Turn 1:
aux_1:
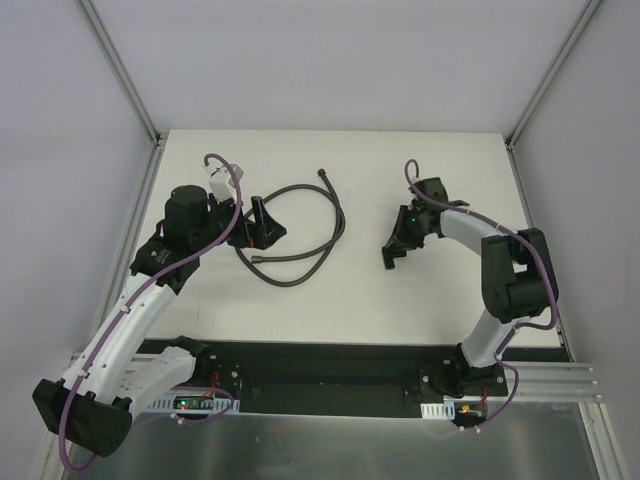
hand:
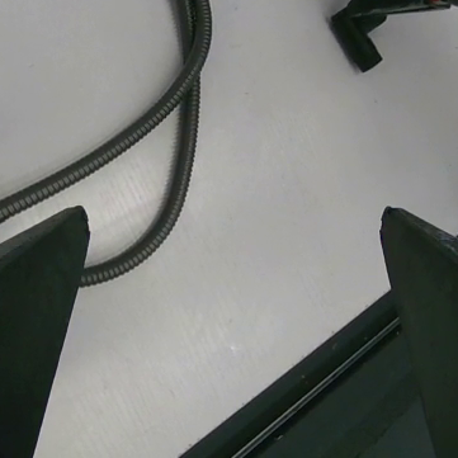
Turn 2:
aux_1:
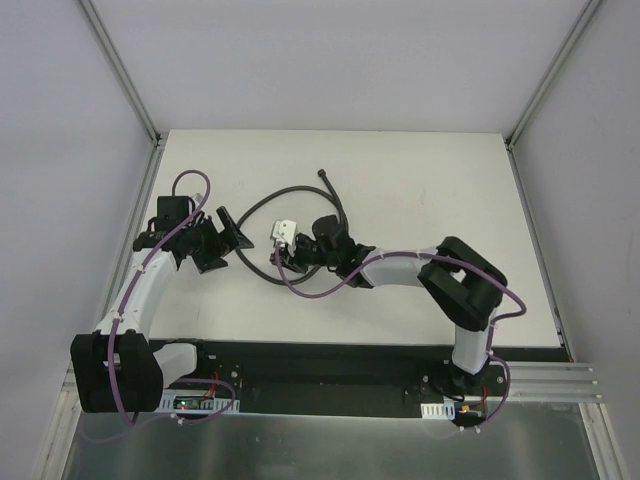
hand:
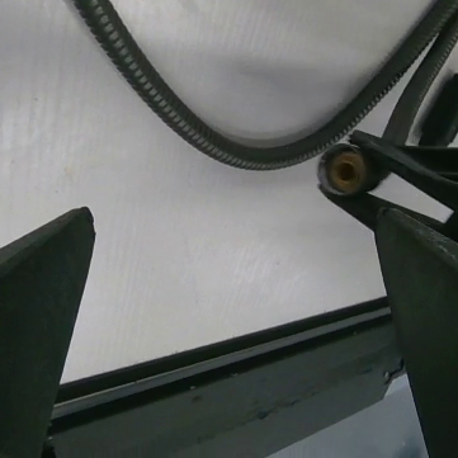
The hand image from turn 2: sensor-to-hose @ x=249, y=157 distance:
11.0 inches
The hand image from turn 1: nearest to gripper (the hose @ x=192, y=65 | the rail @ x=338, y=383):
the hose
